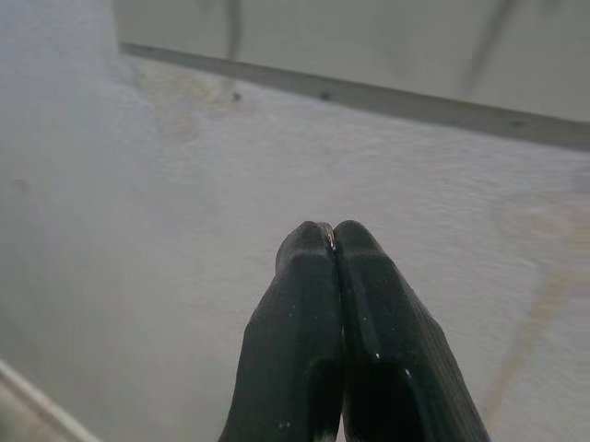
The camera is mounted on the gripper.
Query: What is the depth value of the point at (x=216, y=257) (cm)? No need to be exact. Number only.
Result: 27
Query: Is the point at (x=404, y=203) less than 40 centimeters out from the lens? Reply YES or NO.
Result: YES
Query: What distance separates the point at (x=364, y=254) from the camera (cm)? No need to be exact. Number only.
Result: 8
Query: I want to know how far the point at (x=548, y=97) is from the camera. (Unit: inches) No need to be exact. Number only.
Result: 5
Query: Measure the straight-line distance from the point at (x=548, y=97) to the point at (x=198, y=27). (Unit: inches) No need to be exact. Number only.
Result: 6
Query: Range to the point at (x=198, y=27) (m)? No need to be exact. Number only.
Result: 0.19
